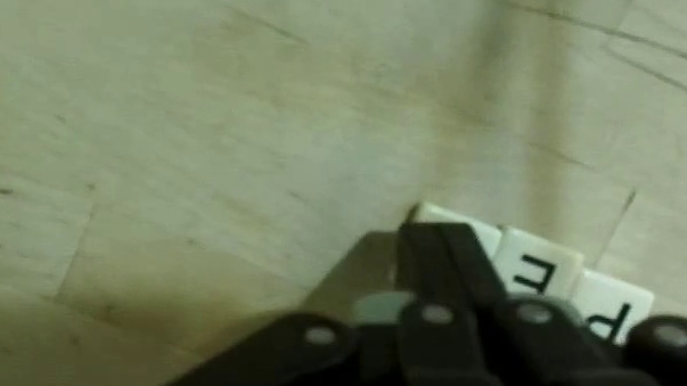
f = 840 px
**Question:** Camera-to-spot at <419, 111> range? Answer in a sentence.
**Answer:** The spot at <419, 111> sits about 17.4 cm away.

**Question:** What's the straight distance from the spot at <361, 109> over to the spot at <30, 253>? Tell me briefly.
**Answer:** Close to 7.5 cm.

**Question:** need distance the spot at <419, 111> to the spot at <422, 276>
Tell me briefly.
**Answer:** About 4.3 cm.

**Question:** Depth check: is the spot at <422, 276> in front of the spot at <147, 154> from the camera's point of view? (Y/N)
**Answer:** Y

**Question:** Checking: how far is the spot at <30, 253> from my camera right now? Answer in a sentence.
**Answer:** It's about 16.9 cm away.

